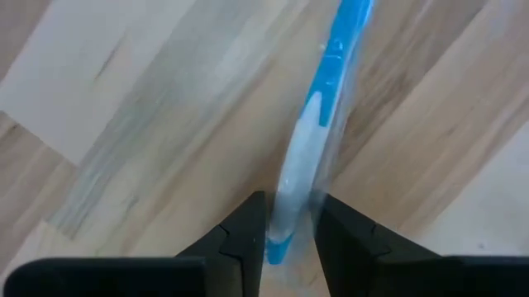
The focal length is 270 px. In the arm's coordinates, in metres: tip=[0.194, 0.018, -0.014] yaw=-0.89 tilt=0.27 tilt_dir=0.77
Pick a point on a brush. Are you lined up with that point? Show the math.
Brush: pixel (318, 124)
Spot straight below the gripper: (291, 197)
Offset right in the picture ≈ 0.010 m
Offset up in the picture ≈ 0.029 m
Picture right, in the arm's axes = (cos(yaw), sin(yaw)) = (cos(-0.89), sin(-0.89)) = (0.629, -0.777)
Picture up, in the arm's axes = (-sin(yaw), cos(yaw)) = (0.777, 0.629)
Move = offset right × picture right + offset up × picture up = 0.010 × (0.629, -0.777) + 0.029 × (0.777, 0.629) = (0.029, 0.010) m
New position = tip + move = (0.194, 0.018) + (0.029, 0.010) = (0.223, 0.028) m
Length of the move = √(0.029² + 0.010²) = 0.031 m
Lined up (within 0.02 m)? 0.031 ≥ 0.02, so no
